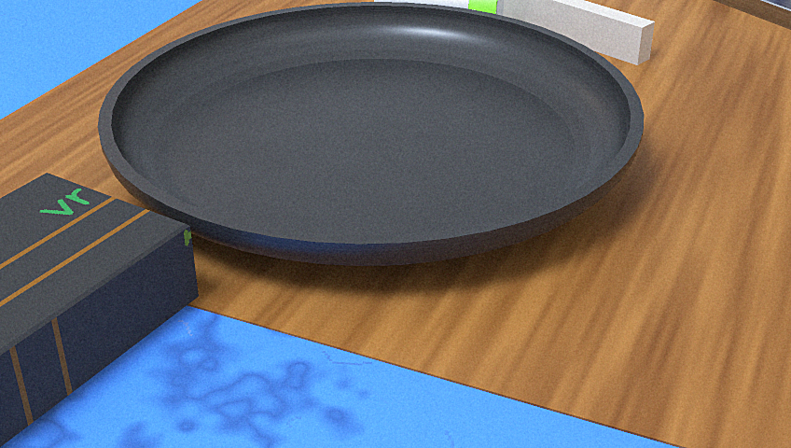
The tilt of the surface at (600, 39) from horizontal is 90°.
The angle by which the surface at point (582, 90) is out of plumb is 52°.
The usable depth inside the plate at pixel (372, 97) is 1.6 cm.
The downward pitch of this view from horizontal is 32°.
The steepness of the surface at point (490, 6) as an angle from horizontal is 61°.
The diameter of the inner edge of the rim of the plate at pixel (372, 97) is 16.6 cm.
